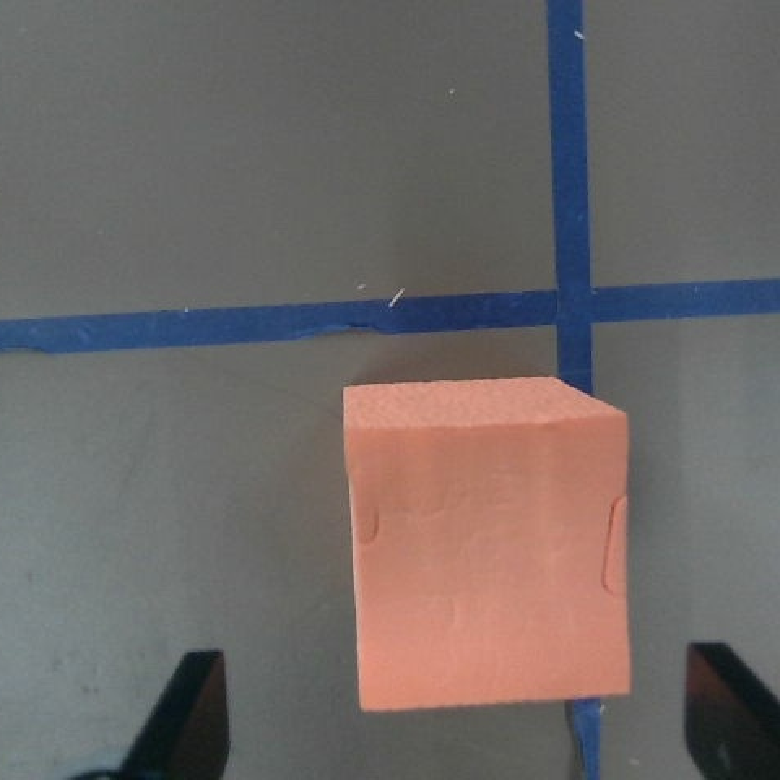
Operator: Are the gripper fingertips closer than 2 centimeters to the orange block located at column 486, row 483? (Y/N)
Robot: N
